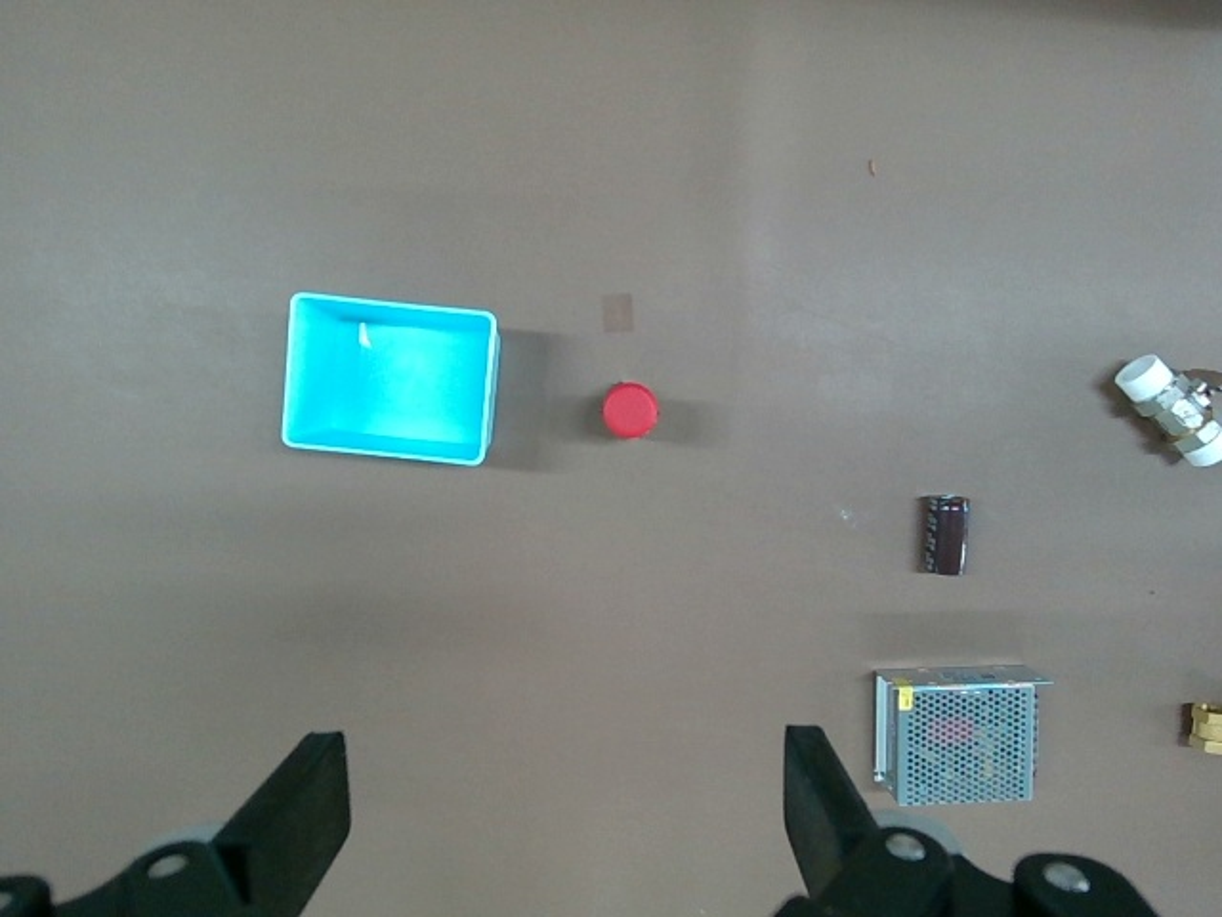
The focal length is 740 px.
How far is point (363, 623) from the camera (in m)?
0.60
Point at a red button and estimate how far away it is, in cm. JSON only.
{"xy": [631, 405], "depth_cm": 51.8}
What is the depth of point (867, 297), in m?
0.59
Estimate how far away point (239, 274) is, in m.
0.58
